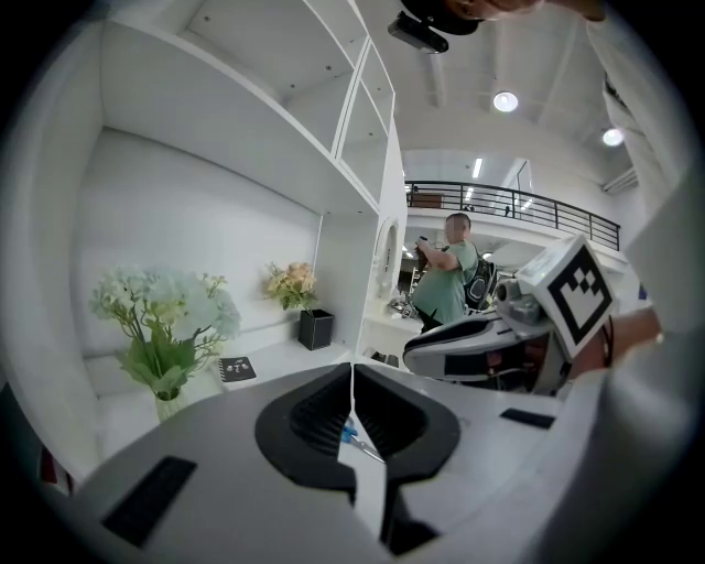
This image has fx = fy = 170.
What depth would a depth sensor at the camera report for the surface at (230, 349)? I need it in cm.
That's 37.7 centimeters.
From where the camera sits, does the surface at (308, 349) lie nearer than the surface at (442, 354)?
Nope
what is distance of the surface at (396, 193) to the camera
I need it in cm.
Maybe 155.3 centimeters.
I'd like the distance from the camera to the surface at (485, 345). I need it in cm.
It's about 10.3 centimeters away.
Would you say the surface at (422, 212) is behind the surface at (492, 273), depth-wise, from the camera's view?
Yep
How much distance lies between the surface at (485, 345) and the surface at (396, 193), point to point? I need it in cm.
About 177.2 centimeters apart.
